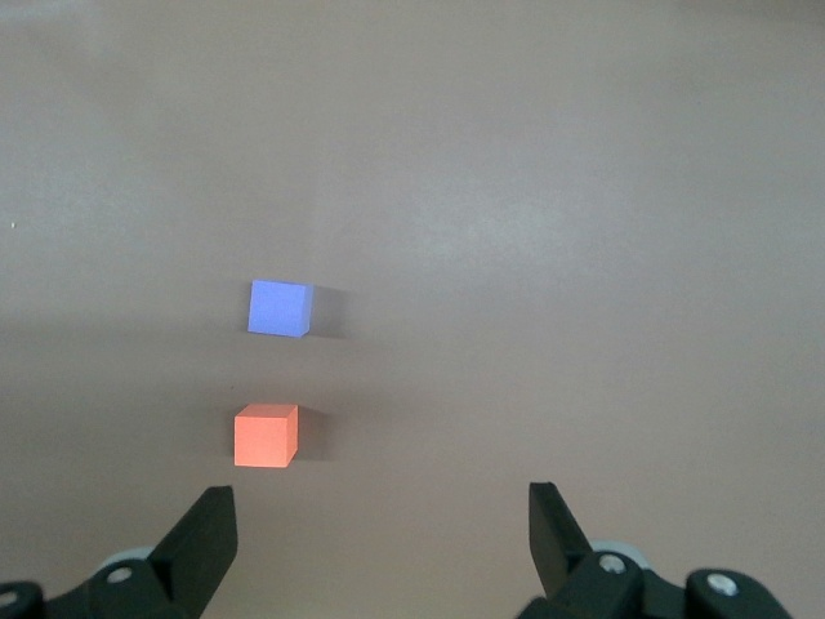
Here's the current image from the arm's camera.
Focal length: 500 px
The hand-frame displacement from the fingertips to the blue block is 13.6cm left, 2.2cm up and 40.5cm forward.
